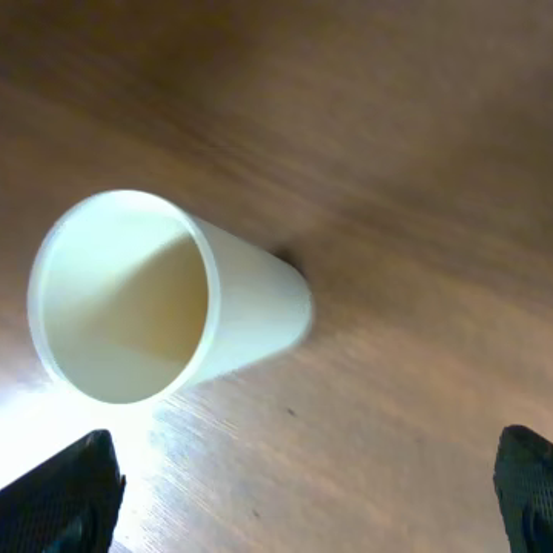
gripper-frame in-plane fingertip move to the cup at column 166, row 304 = left 85 mm, down 70 mm
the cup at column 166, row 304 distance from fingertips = 214 mm
